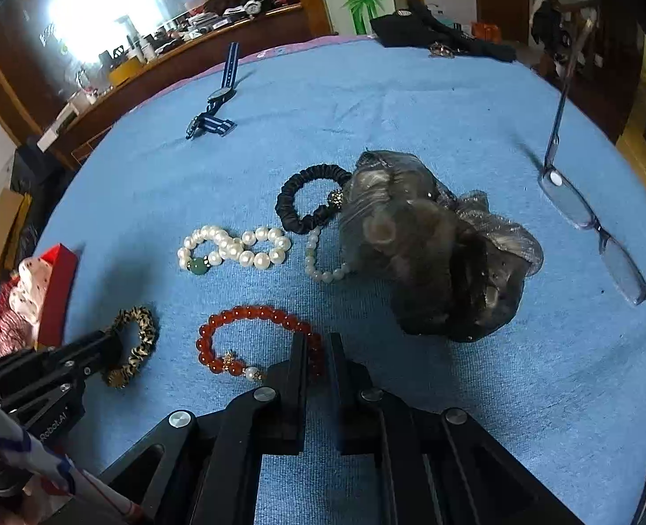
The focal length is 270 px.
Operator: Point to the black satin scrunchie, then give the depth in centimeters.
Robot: x=306, y=203, 18.3 cm
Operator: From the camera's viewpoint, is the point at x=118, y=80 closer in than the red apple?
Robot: This photo doesn't show any red apple.
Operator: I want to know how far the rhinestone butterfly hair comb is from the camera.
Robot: I can't see the rhinestone butterfly hair comb here.
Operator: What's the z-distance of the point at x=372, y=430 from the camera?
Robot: Depth: 6.8 cm.
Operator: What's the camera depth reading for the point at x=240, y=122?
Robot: 27.2 cm.
